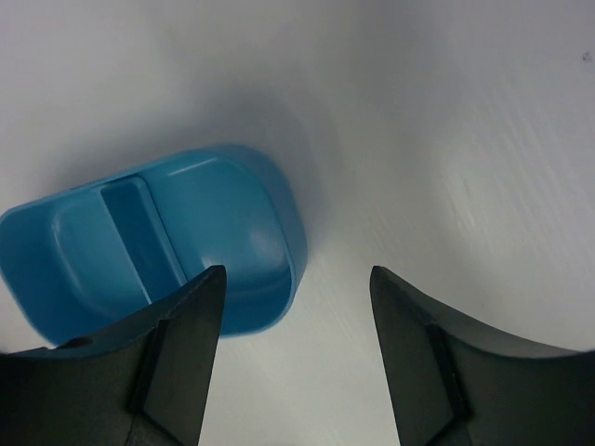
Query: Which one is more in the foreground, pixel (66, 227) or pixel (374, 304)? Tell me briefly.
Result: Closer: pixel (374, 304)
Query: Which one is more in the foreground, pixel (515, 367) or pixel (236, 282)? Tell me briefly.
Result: Closer: pixel (515, 367)
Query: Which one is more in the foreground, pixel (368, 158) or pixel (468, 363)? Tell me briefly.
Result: Closer: pixel (468, 363)
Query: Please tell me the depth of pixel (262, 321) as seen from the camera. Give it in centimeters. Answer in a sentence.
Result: That's 20.3 centimeters.
